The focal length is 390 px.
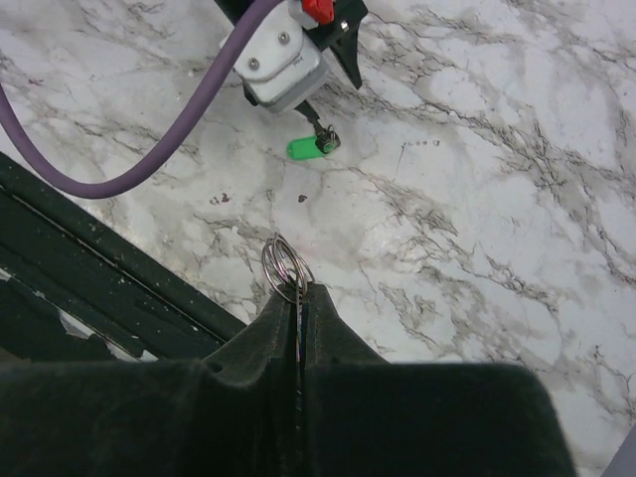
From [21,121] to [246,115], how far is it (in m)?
0.225

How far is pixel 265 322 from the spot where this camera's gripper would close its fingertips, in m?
0.049

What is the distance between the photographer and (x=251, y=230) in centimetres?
40.3

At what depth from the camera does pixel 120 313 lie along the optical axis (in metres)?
0.395

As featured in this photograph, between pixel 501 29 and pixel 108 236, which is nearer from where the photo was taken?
pixel 108 236

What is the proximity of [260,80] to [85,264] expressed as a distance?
30.2cm

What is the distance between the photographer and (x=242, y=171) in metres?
0.402

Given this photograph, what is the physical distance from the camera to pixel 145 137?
39.5cm

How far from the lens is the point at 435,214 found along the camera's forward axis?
41.8cm

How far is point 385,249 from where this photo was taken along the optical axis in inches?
16.28

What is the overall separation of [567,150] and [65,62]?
0.541m

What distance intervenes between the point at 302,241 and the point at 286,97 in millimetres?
213

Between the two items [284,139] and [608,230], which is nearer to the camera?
[284,139]

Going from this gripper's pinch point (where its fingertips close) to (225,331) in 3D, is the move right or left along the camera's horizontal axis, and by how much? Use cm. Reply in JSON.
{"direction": "left", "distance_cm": 9.4}

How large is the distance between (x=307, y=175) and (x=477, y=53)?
0.230 m

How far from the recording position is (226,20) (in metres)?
0.401

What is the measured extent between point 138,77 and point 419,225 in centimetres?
32.9

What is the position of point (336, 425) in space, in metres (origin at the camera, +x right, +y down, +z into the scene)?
(0.001, 0.014, 0.030)

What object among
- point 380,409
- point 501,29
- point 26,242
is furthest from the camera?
point 501,29

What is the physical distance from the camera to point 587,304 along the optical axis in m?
0.431

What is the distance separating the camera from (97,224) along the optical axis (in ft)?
1.294

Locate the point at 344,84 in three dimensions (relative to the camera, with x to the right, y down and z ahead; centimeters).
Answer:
(2.5, -16.5, 41.0)

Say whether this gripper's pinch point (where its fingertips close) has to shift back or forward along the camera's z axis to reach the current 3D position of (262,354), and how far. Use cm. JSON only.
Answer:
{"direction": "back", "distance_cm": 6.9}

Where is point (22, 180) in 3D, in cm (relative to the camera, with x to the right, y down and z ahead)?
(-30.1, -6.2, 38.8)

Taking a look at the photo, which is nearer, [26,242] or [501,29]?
[26,242]

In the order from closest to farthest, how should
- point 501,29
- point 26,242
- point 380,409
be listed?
1. point 380,409
2. point 26,242
3. point 501,29

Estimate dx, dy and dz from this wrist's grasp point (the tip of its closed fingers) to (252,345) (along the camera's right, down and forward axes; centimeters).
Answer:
(-0.9, 0.3, -6.3)
